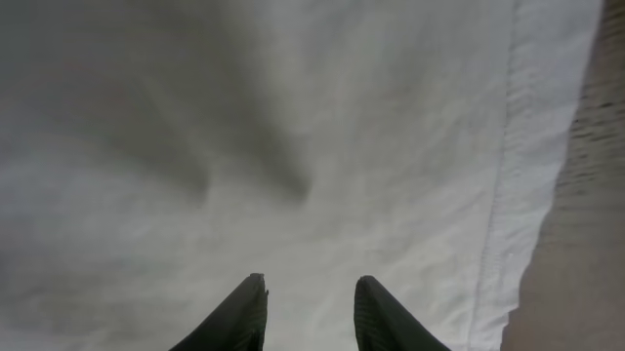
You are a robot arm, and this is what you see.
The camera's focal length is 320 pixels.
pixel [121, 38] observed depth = 7.9 cm
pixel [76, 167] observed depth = 10.7 cm
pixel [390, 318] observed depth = 6.6 cm
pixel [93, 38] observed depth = 7.9 cm
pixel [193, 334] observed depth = 5.9 cm
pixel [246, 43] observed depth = 7.9 cm
